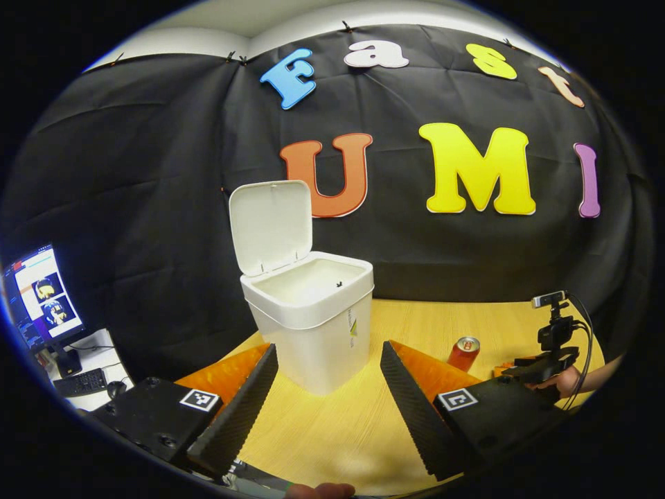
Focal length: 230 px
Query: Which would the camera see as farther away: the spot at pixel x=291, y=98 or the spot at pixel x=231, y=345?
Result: the spot at pixel x=231, y=345
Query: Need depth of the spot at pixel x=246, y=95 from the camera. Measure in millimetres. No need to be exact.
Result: 658 mm
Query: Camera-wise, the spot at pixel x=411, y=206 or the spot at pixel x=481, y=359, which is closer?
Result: the spot at pixel x=481, y=359
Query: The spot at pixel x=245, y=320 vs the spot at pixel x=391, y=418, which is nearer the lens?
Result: the spot at pixel x=391, y=418
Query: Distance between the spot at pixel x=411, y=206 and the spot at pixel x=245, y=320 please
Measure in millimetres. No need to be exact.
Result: 858 mm
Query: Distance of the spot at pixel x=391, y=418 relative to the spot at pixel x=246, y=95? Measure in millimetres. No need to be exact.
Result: 1245 mm
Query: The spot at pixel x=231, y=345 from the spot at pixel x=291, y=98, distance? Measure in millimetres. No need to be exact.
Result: 1194 mm
